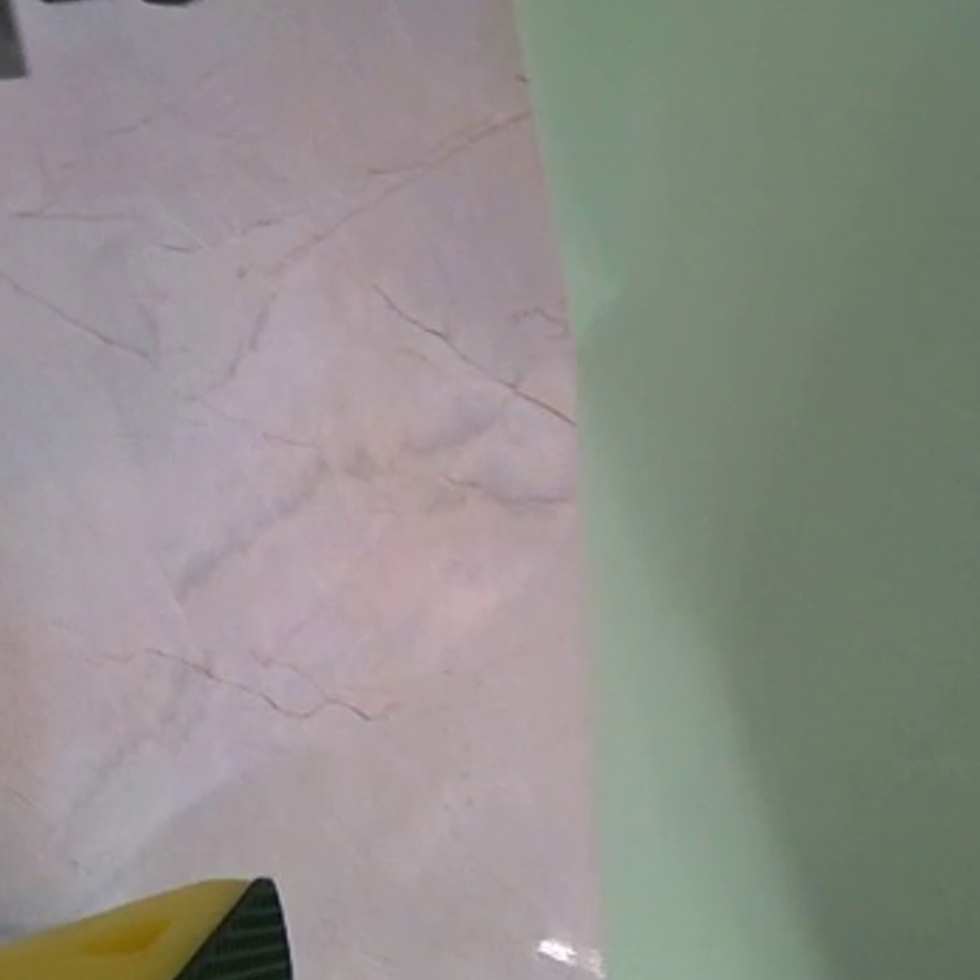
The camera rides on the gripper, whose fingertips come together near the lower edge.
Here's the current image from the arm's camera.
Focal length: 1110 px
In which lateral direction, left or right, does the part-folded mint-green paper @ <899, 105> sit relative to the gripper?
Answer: right
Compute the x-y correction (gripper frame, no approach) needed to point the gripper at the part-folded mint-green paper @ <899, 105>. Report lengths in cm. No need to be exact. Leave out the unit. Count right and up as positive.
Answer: (3, 6)
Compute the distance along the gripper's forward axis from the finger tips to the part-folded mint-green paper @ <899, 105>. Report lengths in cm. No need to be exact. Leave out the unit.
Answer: 5
